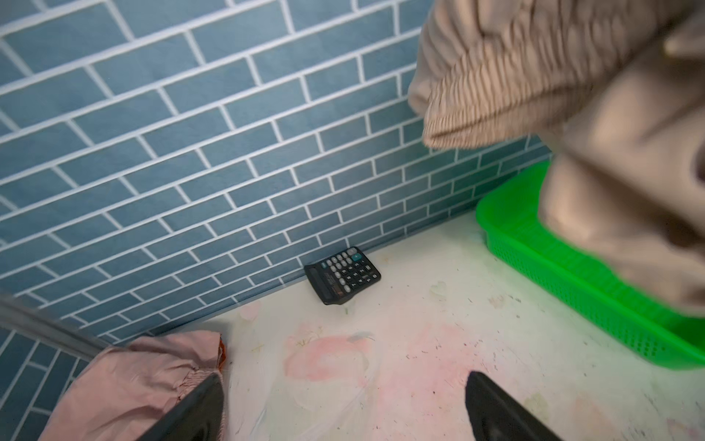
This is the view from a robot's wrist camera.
Width-wise, the black calculator seen at [343, 273] comes in at 0.14 m.
